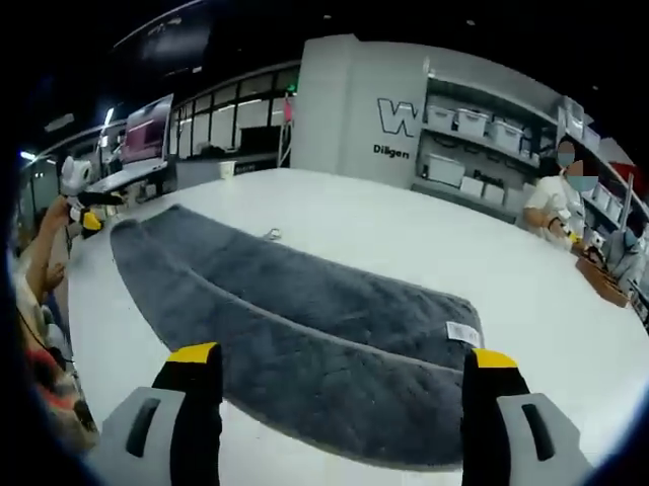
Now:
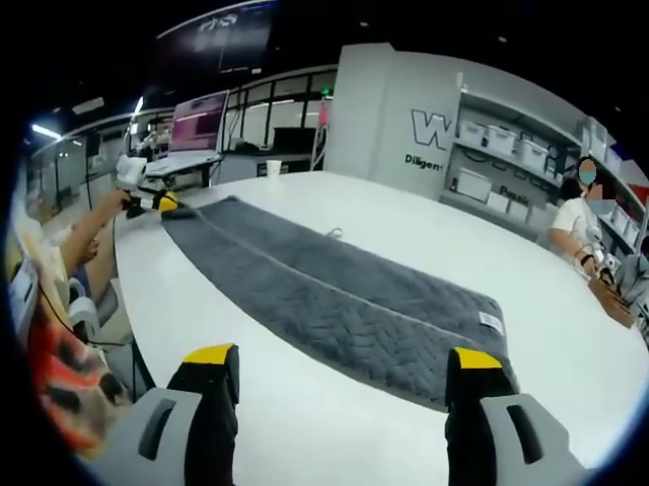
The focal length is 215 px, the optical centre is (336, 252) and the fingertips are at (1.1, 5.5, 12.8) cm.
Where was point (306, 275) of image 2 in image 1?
[225, 291]
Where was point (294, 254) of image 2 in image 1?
[219, 266]
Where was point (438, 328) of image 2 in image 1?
[385, 353]
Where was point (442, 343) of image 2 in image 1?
[388, 376]
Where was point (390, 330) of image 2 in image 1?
[313, 361]
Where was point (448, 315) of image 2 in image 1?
[402, 331]
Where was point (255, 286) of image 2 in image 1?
[171, 308]
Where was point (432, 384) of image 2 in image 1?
[363, 435]
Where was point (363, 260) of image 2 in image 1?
[297, 266]
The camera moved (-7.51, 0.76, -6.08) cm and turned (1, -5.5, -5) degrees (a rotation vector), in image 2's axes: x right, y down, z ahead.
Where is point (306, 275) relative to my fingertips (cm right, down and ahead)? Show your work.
Match in image 1: (225, 291)
Lens distortion: too large to triangulate
Depth by eye ≈ 31.0 cm
Right of the camera = (x − centre x) × depth ÷ focal length = (306 − 336) × 31.0 ÷ 215 = -4.3 cm
Down from the camera = (y − centre y) × depth ÷ focal length = (275 − 252) × 31.0 ÷ 215 = 3.3 cm
Offset = (right, down, depth) − fingertips = (-4.3, 3.3, 31.0) − (1.1, 5.5, 12.8) = (-5.4, -2.2, 18.2) cm
Would the fingertips close on that exact spot? no
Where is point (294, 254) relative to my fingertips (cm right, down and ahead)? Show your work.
Match in image 1: (219, 266)
Lens distortion: too large to triangulate
Depth by eye ≈ 35.8 cm
Right of the camera = (x − centre x) × depth ÷ focal length = (294 − 336) × 35.8 ÷ 215 = -7.0 cm
Down from the camera = (y − centre y) × depth ÷ focal length = (254 − 252) × 35.8 ÷ 215 = 0.3 cm
Offset = (right, down, depth) − fingertips = (-7.0, 0.3, 35.8) − (1.1, 5.5, 12.8) = (-8.1, -5.2, 23.0) cm
Would the fingertips close on that exact spot? no
